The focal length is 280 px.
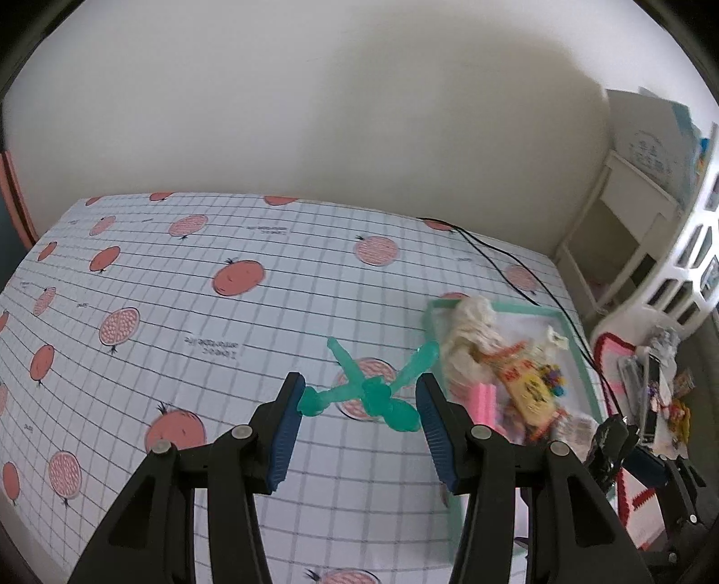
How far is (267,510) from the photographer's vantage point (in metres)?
0.17

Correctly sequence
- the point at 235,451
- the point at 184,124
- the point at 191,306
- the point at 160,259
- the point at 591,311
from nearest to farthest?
1. the point at 235,451
2. the point at 191,306
3. the point at 160,259
4. the point at 591,311
5. the point at 184,124

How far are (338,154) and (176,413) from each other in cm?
49.3

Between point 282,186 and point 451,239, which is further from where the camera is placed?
point 282,186

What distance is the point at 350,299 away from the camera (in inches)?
13.26

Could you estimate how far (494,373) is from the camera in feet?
0.83

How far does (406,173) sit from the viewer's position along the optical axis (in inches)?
19.85

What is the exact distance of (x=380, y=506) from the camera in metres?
0.18

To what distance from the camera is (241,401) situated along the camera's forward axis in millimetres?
233

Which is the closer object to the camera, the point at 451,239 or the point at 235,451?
the point at 235,451

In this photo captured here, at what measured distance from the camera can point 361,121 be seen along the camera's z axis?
0.44 m

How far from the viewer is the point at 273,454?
7.0 cm

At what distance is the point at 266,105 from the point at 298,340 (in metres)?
0.44

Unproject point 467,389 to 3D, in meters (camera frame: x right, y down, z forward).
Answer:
(0.106, 0.095, 0.246)

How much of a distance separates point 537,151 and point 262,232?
1.741 feet

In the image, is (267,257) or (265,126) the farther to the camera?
(265,126)

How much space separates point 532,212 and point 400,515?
60.3cm

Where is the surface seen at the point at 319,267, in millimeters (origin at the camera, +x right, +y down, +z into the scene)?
(-53, -33, 366)

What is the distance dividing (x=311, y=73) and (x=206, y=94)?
22.2 cm

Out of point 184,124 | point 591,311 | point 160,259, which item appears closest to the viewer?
point 160,259

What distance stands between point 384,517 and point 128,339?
339mm

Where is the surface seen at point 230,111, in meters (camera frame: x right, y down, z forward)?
(-0.252, -0.362, 0.424)

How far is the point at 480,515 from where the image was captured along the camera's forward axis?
0.142 ft
